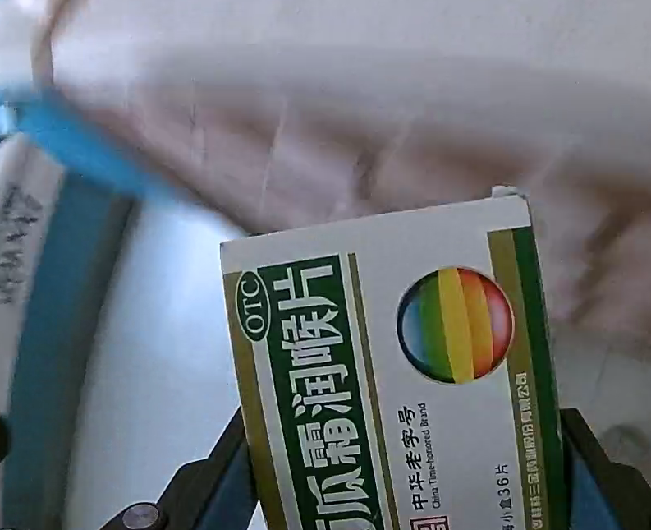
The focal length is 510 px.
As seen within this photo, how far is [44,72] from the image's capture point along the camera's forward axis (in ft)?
0.969

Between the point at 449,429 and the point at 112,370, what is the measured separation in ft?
4.385

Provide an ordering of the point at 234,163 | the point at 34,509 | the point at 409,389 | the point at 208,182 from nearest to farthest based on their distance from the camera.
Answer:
the point at 409,389
the point at 234,163
the point at 208,182
the point at 34,509

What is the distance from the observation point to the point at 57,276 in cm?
114.9

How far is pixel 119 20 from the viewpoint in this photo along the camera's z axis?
0.230 m

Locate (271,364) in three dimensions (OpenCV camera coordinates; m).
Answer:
(-0.011, 0.019, 0.096)

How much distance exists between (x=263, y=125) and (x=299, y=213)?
0.172m

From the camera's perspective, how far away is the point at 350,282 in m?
0.094

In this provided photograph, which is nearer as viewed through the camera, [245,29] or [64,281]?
[245,29]

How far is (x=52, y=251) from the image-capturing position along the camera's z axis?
1120 millimetres

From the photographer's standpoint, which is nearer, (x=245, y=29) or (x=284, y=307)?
(x=284, y=307)

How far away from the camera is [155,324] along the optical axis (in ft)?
3.996

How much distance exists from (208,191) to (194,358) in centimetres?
74.6

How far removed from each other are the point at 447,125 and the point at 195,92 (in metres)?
0.138

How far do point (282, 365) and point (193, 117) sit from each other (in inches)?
9.33

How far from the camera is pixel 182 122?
307 millimetres

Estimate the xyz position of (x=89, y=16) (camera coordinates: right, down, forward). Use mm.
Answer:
(-144, -145, 246)

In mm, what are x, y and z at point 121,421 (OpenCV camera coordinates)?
(-550, 403, 1206)

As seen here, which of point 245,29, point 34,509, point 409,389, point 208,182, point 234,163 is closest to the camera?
point 409,389

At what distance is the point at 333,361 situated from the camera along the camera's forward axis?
9.4 centimetres

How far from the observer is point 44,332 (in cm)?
113.9

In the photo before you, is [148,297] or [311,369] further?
[148,297]

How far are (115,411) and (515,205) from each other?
1.346 metres
